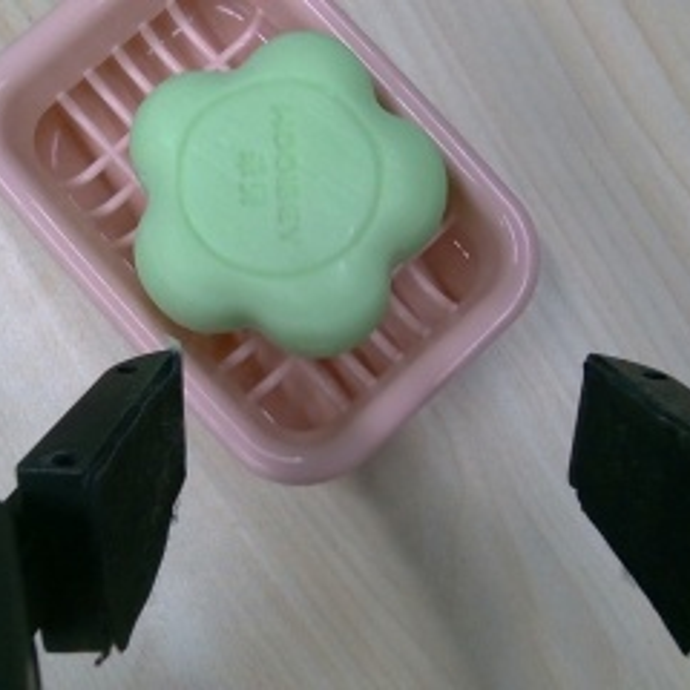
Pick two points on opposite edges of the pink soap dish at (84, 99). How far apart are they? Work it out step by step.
Actual size ≈ 8.2 cm
Edge pixels: (114, 320), (392, 66)
Apparent size = √((392 − 114)² + (320 − 66)²) = 377 px
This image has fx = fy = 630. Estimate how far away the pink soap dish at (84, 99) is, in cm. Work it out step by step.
Depth = focal length × actual size ÷ apparent size = 630 × 8.2 ÷ 377 = 13.7 cm
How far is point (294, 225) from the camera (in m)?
0.117
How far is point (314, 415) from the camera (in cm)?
15.4
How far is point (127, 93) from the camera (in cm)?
14.4
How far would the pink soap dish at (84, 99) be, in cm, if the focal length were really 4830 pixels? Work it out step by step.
Depth = focal length × actual size ÷ apparent size = 4830 × 8.2 ÷ 377 = 105.1 cm
